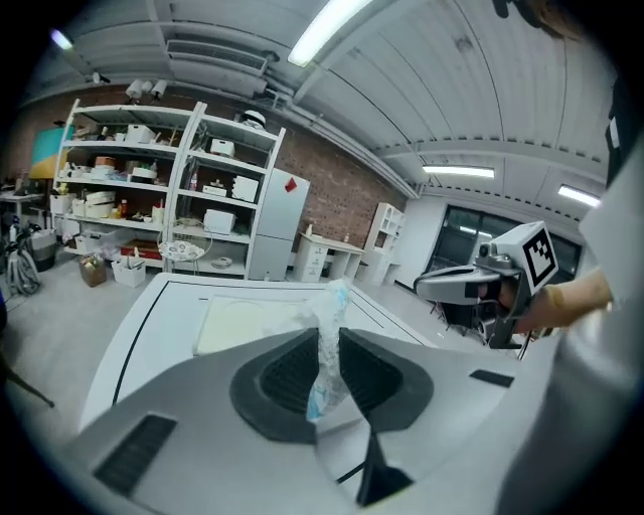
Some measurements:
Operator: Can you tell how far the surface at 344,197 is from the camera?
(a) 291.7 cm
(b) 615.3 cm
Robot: a
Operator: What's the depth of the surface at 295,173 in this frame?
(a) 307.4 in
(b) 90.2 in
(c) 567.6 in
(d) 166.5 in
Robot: b
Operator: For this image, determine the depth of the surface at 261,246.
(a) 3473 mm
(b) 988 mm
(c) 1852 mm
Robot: c
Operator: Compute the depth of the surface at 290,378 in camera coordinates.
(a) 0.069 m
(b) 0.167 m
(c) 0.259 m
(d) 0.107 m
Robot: a
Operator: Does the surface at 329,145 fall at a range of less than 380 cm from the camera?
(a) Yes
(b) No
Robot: a
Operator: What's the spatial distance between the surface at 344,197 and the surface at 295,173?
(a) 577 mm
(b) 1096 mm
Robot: b
